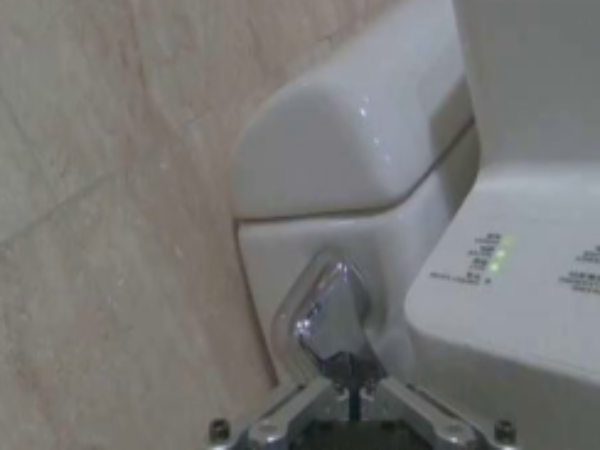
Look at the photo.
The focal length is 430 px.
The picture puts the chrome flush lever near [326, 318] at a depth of 0.237 metres.
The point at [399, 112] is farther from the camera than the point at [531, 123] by 0.056 metres.
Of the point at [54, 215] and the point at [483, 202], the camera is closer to the point at [483, 202].
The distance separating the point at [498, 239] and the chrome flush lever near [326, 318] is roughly 0.098 metres.
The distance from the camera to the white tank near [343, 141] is 0.249 metres.
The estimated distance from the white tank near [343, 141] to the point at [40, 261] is 0.200 metres.
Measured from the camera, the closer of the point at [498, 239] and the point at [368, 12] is the point at [498, 239].
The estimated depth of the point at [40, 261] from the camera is 0.281 metres.
